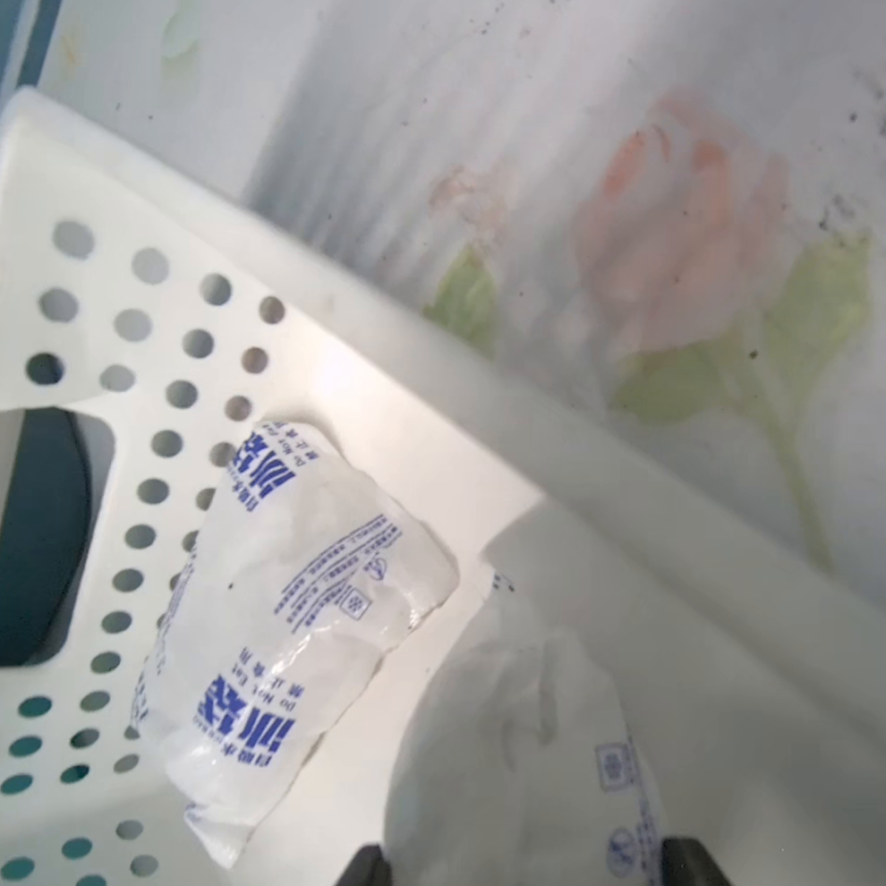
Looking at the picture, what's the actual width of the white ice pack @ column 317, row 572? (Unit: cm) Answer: 6.2
